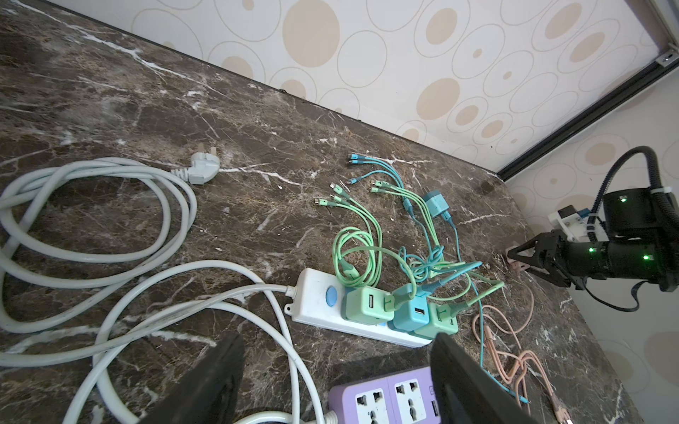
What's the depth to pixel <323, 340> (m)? 0.272m
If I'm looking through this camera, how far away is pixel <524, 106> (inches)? 24.9in
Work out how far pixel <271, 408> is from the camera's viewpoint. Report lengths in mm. 220mm
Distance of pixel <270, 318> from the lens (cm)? 25.8cm
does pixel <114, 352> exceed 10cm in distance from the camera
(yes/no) Yes
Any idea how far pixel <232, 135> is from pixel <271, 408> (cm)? 32.5cm
